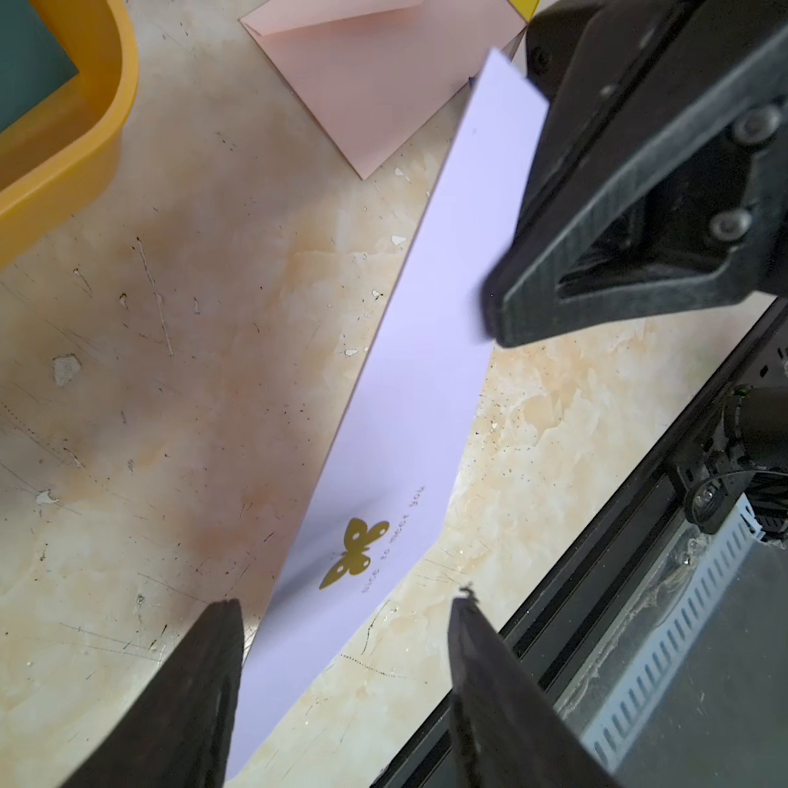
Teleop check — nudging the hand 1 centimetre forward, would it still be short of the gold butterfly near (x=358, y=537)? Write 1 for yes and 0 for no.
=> 1
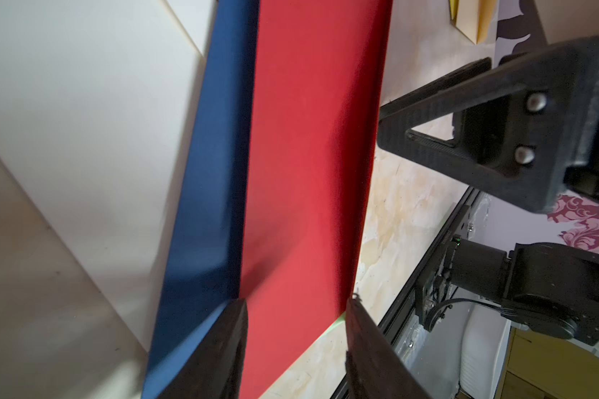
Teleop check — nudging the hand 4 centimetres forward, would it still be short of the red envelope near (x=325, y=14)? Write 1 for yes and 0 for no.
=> 1
